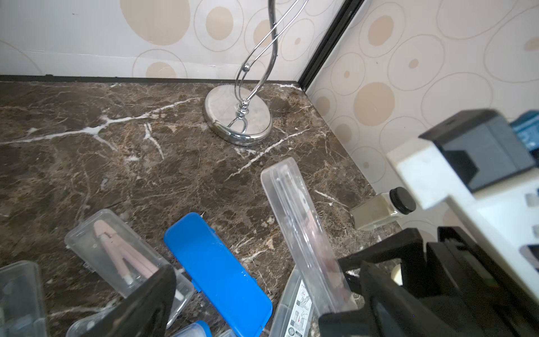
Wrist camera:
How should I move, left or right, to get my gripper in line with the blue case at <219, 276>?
Left
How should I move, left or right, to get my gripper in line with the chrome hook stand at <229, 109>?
Left
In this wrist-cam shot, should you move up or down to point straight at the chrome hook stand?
Up
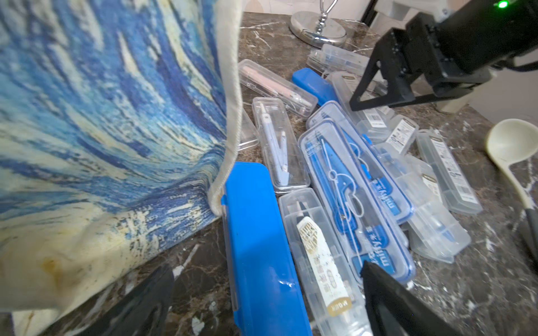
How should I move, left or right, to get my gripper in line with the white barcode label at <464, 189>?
Right
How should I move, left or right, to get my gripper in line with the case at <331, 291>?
Right
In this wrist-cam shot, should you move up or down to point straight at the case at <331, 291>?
Down
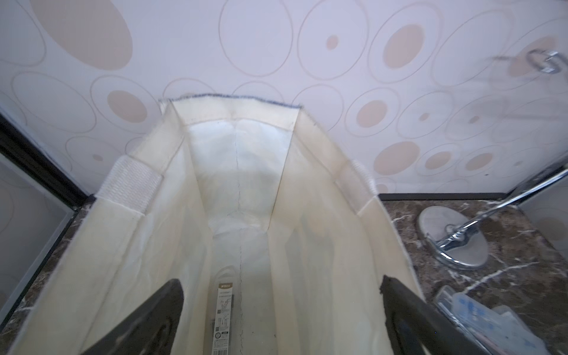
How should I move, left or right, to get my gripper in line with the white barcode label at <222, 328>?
Left
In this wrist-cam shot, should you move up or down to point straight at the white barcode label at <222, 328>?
Down
